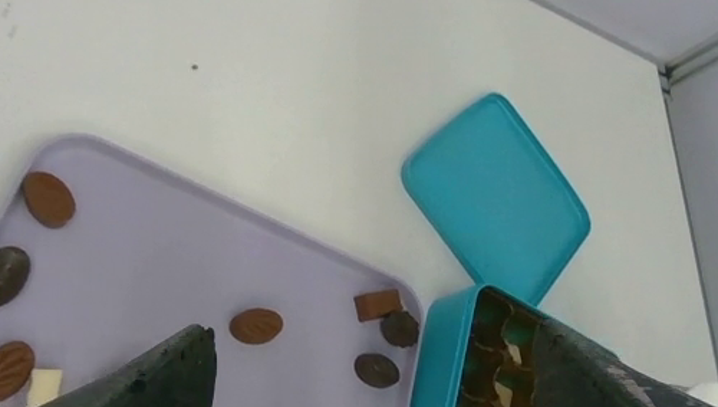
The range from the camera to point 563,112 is 72.6cm.
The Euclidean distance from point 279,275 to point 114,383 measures 35.9cm.
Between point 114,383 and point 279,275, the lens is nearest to point 114,383.
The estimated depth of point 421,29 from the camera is 64.5cm.
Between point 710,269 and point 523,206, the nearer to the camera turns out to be point 523,206.
